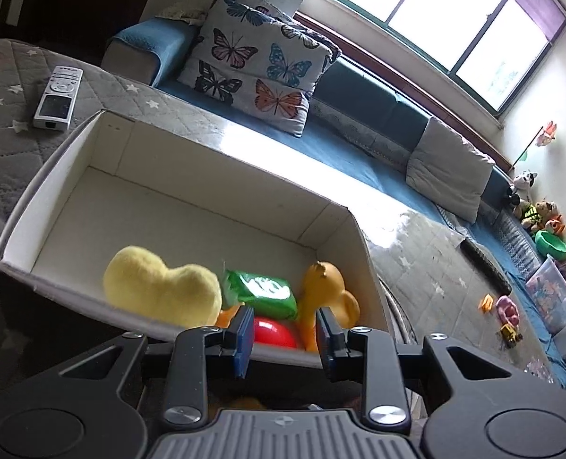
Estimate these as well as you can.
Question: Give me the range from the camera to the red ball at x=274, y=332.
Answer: 256 mm.

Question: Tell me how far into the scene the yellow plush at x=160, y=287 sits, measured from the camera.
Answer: 208 mm.

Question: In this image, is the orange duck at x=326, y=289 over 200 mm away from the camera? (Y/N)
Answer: Y.

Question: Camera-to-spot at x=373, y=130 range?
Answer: 1893 mm.

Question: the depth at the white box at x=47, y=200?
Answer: 206 mm.

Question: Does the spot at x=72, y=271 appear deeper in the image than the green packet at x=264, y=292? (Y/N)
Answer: N.

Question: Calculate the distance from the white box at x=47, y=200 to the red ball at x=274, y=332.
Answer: 193 mm.

